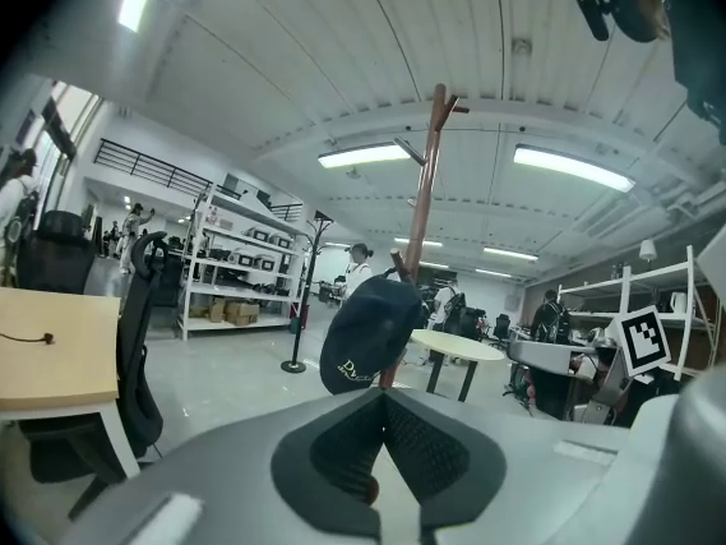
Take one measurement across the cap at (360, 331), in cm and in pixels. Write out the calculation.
Physical span ≈ 12.3 cm
Endpoints: (334, 315), (399, 355)
Span in the image = √((399 − 334)² + (355 − 315)²) = 76 px
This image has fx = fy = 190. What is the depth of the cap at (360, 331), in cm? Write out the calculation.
Depth = focal length × physical span / span in the image = 190 × 12.3 / 76 = 30.8 cm
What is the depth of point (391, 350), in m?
0.298
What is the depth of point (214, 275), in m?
3.225
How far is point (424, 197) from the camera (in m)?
0.393
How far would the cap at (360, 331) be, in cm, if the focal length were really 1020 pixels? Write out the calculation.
Depth = focal length × physical span / span in the image = 1020 × 12.3 / 76 = 165.1 cm
